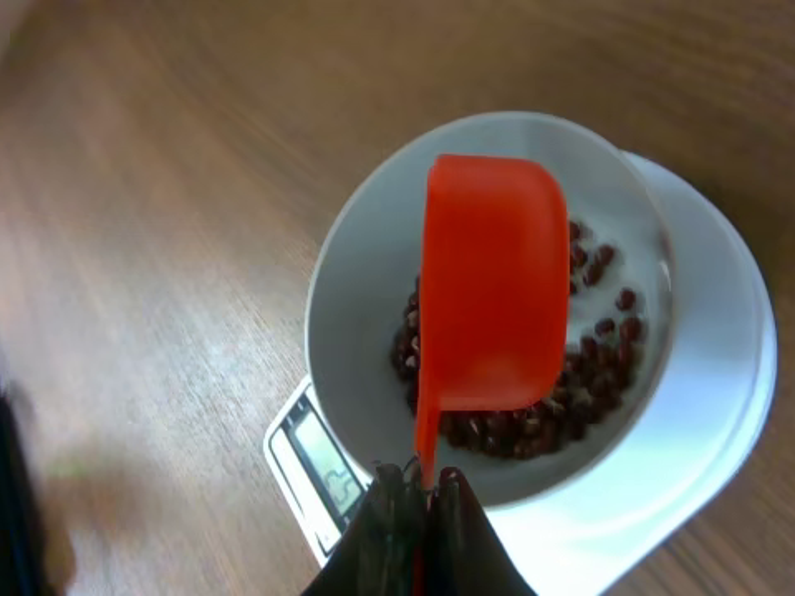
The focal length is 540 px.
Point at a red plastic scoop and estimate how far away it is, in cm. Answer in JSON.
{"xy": [494, 282], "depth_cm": 10.6}
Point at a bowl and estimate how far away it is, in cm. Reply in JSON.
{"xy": [365, 273], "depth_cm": 20.1}
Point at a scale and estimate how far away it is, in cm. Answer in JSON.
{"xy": [678, 456], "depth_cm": 16.3}
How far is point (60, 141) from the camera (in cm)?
54.7
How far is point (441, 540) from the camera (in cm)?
6.8
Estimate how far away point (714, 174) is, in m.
0.216
